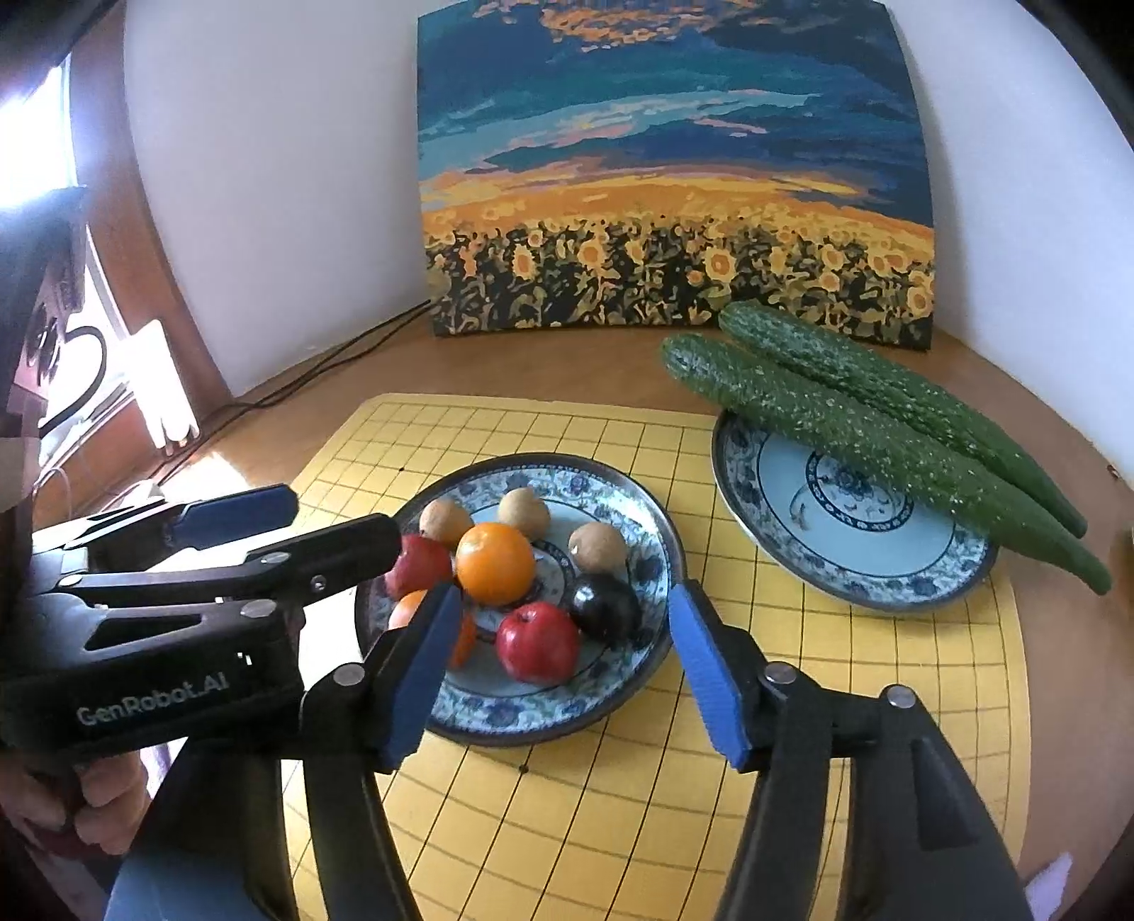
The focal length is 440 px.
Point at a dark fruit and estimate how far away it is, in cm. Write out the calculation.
Location: (604, 608)
Edges: (571, 587), (638, 629)
Size in the image = √((638 − 571)² + (629 − 587)²) = 79 px
Actual size ≈ 2.9 cm
Depth = focal length × actual size / size in the image = 440 × 2.9 / 79 = 16.2 cm
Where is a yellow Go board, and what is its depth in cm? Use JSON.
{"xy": [620, 820], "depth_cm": 11.5}
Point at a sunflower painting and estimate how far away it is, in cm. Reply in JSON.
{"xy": [624, 161], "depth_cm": 29.8}
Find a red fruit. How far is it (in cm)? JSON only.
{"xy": [537, 637], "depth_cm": 14.0}
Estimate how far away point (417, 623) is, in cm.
9.4
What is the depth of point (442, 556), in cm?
17.7
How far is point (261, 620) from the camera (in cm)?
6.2
